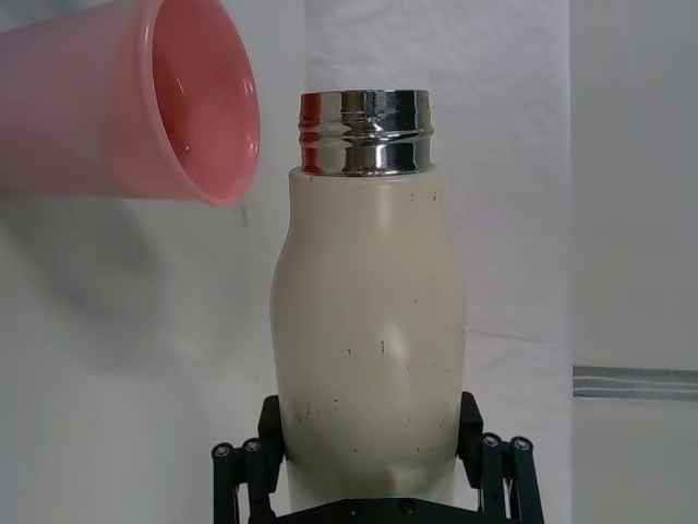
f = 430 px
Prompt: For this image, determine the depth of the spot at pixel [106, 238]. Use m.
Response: 0.204

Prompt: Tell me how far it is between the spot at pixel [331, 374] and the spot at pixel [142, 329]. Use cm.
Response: 14.1

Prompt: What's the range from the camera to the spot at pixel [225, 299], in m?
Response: 0.311

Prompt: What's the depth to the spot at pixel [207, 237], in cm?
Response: 29.0

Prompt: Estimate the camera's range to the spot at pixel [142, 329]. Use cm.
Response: 22.6

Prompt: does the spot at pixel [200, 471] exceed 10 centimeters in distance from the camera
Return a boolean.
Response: true

